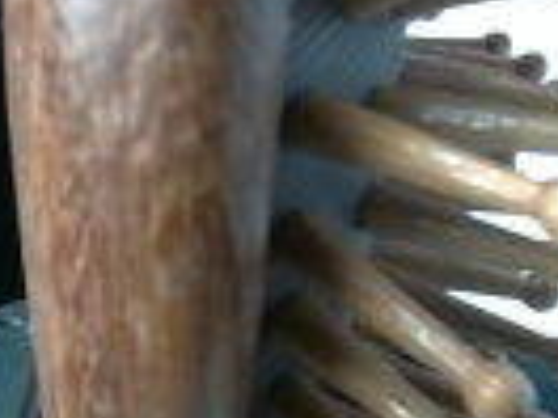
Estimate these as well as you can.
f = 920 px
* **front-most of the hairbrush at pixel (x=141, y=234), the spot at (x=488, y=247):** the hairbrush at pixel (x=141, y=234)
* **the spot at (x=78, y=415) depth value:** 6 cm
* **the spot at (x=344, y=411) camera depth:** 7 cm
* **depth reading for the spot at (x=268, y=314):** 7 cm
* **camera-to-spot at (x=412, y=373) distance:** 7 cm
